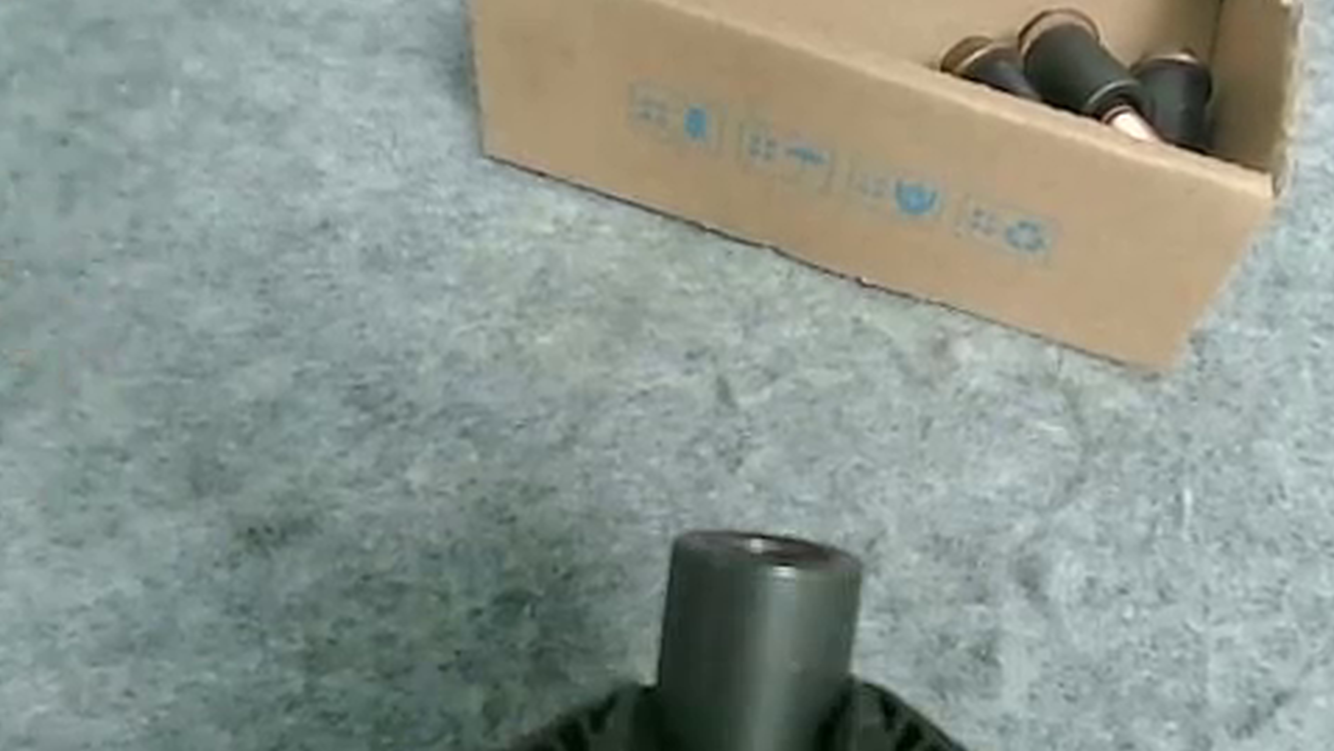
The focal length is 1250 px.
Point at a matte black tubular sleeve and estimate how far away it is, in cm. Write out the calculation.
Location: (746, 699)
Edges: (641, 720), (821, 748)
Span in the image = sqrt((821 - 641)^2 + (748 - 720)^2) = 182 px
True span ≈ 1.8 cm
Depth = focal length * true span / span in the image = 1250 * 1.8 / 182 = 12.4 cm
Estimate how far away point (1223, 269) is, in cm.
23.1
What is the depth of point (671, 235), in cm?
26.1
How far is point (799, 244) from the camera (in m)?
0.256
